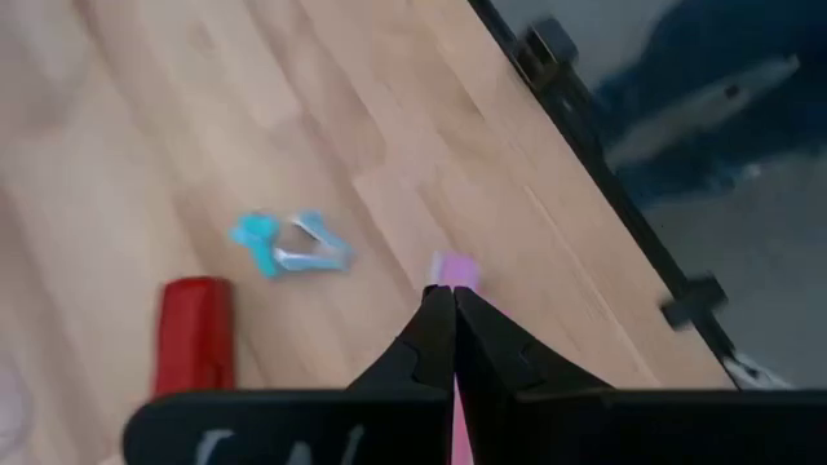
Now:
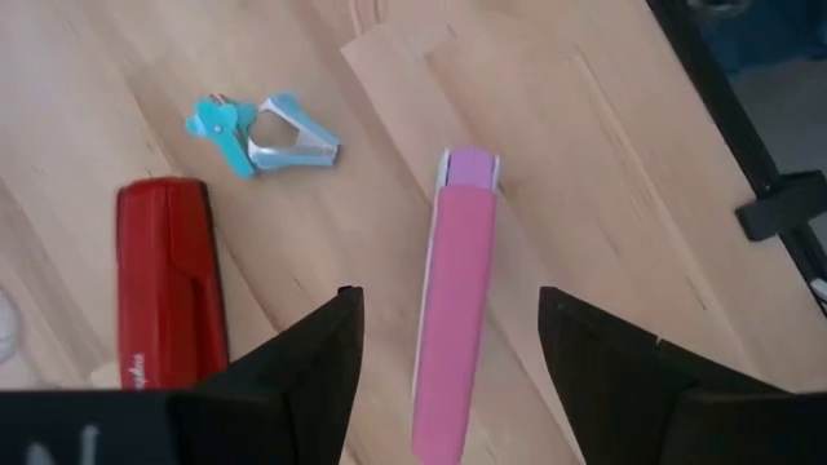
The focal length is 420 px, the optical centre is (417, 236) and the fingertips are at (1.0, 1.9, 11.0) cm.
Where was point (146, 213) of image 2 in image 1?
[187, 306]
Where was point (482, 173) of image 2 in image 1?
[468, 277]
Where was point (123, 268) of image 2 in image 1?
[163, 355]
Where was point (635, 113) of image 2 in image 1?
[577, 234]
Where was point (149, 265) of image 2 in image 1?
[186, 350]
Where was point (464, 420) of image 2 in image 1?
out of view
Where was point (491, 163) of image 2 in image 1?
[473, 268]
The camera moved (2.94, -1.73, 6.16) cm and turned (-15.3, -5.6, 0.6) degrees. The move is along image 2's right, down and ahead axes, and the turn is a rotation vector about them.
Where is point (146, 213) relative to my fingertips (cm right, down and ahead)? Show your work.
Match in image 1: (187, 306)
Lens distortion: small
With the camera's turn undone = (187, 306) rotated by (15.3, 5.6, -0.6) degrees = (240, 194)
Parallax in x = 240 - 146 = 94 px
Pixels from centre = 240 - 417 = -177 px
Depth = (focal length * move right - pixels from centre * move ahead) / parallax = (420 * 2.94 - (-177) * 6.16) / 94 = (1234.8 - (-1090.32)) / 94 = 2325.12 / 94 = 24.7 cm
Right of the camera ≈ -16.1 cm
Down from the camera ≈ -1.4 cm
Offset = (right, down, depth) - fingertips = (-16.1, -1.4, 24.7) - (1.0, 1.9, 11.0) = (-17.1, -3.3, 13.7) cm
Would the fingertips close on that exact spot? no
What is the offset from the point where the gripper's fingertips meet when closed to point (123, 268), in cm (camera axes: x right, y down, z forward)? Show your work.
Match in image 1: (163, 355)
Lens distortion: small
With the camera's turn undone = (163, 355) rotated by (15.3, 5.6, -0.6) degrees = (225, 239)
Parallax in x = 225 - 123 = 102 px
Pixels from centre = 225 - 417 = -192 px
Depth = (focal length * move right - pixels from centre * move ahead) / parallax = (420 * 2.94 - (-192) * 6.16) / 102 = (1234.8 - (-1182.72)) / 102 = 2417.52 / 102 = 23.7 cm
Right of the camera ≈ -16.8 cm
Down from the camera ≈ 1.8 cm
Offset = (right, down, depth) - fingertips = (-16.8, 1.8, 23.7) - (1.0, 1.9, 11.0) = (-17.8, -0.1, 12.7) cm
Would the fingertips close on that exact spot? no
